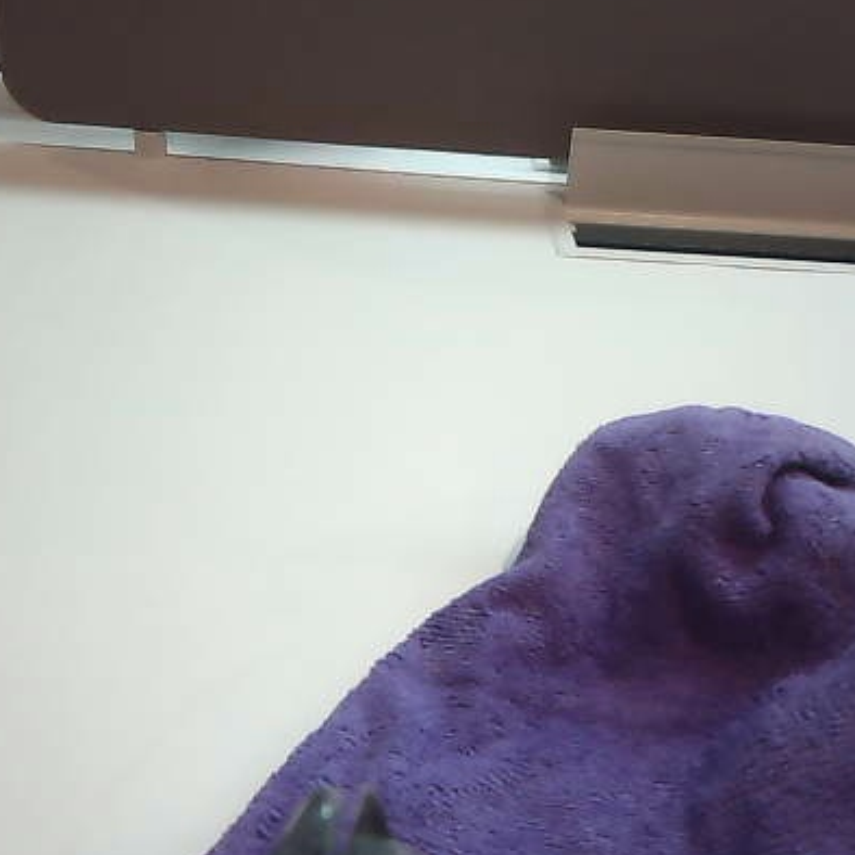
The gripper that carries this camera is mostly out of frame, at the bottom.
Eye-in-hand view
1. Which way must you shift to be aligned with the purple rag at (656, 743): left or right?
Right
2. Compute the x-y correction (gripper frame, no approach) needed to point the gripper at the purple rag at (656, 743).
6.9 centimetres to the right; 13.4 centimetres down
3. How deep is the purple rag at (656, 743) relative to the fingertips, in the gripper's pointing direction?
14.0 centimetres
